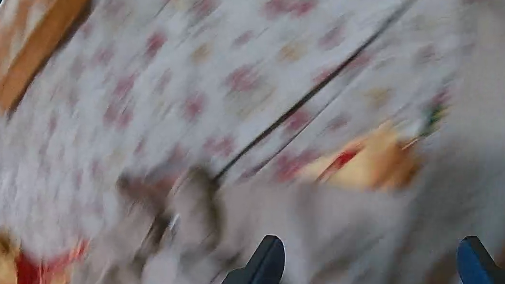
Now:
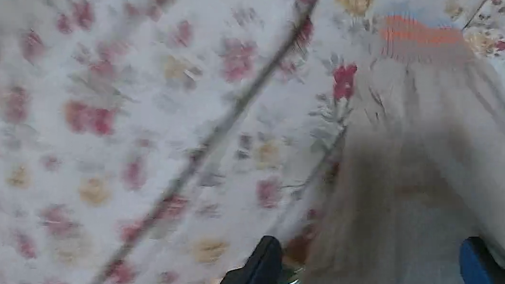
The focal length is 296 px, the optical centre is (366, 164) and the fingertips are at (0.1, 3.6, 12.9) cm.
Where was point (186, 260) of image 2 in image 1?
[356, 106]
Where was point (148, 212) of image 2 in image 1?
[341, 63]
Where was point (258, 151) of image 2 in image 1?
[426, 26]
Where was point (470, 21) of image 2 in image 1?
out of view
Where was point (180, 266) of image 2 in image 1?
[349, 113]
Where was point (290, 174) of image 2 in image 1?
[441, 44]
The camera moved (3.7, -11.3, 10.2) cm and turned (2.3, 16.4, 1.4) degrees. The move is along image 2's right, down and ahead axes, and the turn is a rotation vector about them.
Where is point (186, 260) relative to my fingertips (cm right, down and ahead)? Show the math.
Match in image 1: (356, 106)
Lens distortion: too large to triangulate
Depth by eye ~ 17.2 cm
Right of the camera ~ -12.7 cm
Down from the camera ~ 6.8 cm
Offset = (right, down, depth) - fingertips = (-12.7, 6.8, 17.2) - (0.1, 3.6, 12.9) = (-12.8, 3.2, 4.3) cm
Would the fingertips close on that exact spot? no
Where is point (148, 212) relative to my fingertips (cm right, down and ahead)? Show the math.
Match in image 1: (341, 63)
Lens distortion: too large to triangulate
Depth by eye ~ 15.2 cm
Right of the camera ~ -14.2 cm
Down from the camera ~ 3.1 cm
Offset = (right, down, depth) - fingertips = (-14.2, 3.1, 15.2) - (0.1, 3.6, 12.9) = (-14.3, -0.5, 2.3) cm
Would the fingertips close on that exact spot? no
